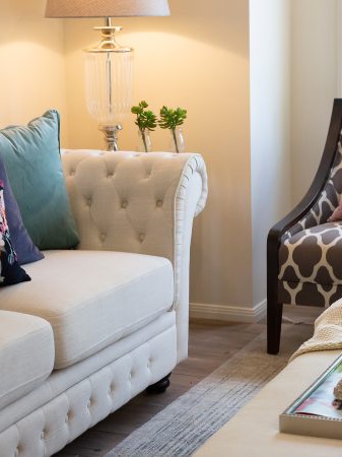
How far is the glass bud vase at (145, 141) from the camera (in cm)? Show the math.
Edges: (144, 128), (148, 152)
Actual span ~ 10.0 cm
Apparent span = sqrt((148 - 144)**2 + (152 - 128)**2) = 24 px
Focal length ~ 980 px
Distance from the camera = focal length * actual span / apparent span = 980 * 10.0 / 24 = 408.3 cm
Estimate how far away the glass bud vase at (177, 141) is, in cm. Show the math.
Edges: (175, 127), (181, 152)
Actual span ~ 10.8 cm
Apparent span = sqrt((181 - 175)**2 + (152 - 127)**2) = 26 px
Distance from the camera = focal length * actual span / apparent span = 980 * 10.8 / 26 = 407.1 cm
